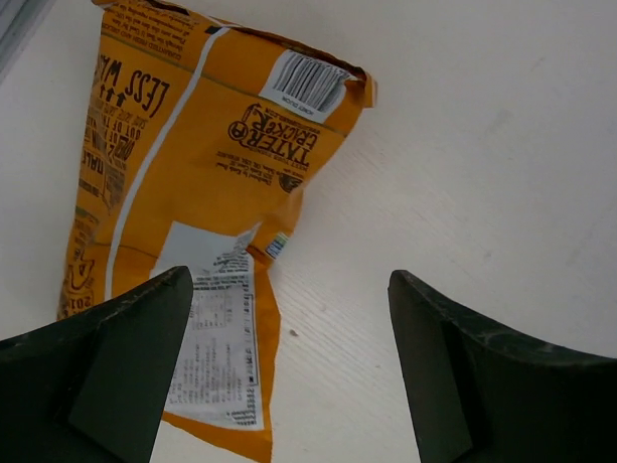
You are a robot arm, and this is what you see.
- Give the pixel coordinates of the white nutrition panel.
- (219, 340)
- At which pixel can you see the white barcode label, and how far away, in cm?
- (305, 84), 18cm
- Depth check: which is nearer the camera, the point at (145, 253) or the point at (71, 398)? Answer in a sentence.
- The closer one is the point at (71, 398).
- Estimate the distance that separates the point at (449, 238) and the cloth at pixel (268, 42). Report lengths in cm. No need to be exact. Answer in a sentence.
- I can't spot any cloth.
